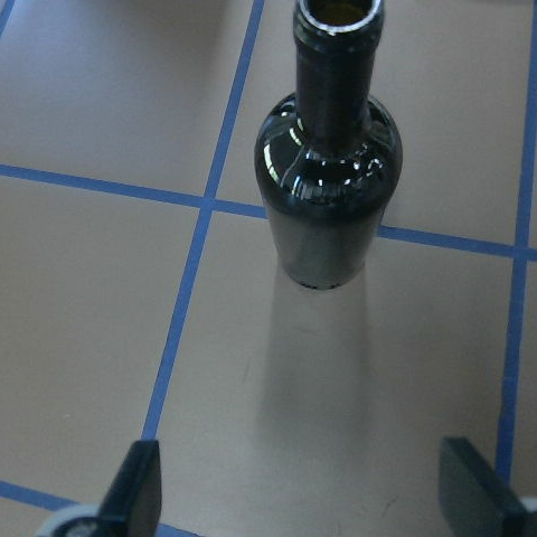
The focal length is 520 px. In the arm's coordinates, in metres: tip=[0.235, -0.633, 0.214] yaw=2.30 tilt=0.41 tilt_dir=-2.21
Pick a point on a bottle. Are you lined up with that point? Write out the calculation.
Bottle: pixel (327, 151)
Where the gripper would land: (302, 438)
Error right in the picture ≈ 0.017 m
Error up in the picture ≈ 0.123 m
Picture right, in the arm's axes = (cos(yaw), sin(yaw)) = (cos(2.30), sin(2.30)) = (-0.666, 0.746)
Picture up, in the arm's axes = (-sin(yaw), cos(yaw)) = (-0.746, -0.666)
Move = error right × picture right + error up × picture up = 0.017 × (-0.666, 0.746) + 0.123 × (-0.746, -0.666) = (-0.103, -0.069) m
New position = tip + move = (0.235, -0.633) + (-0.103, -0.069) = (0.132, -0.702) m
Length of the move = √((-0.103)² + (-0.069)²) = 0.124 m
Lined up (within 0.02 m)? 0.124 ≥ 0.02, so no
